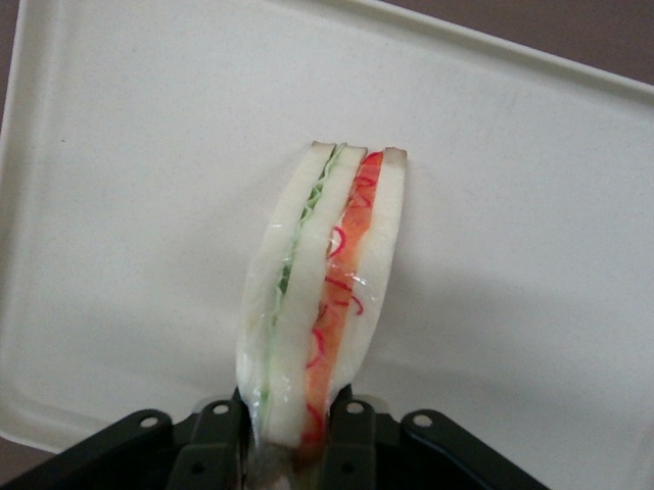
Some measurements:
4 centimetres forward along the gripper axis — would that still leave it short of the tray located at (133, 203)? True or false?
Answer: True
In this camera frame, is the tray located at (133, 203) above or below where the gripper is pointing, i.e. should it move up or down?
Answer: Up
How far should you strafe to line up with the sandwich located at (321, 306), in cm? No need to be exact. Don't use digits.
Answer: Right by one centimetre
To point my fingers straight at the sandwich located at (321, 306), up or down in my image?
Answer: Up
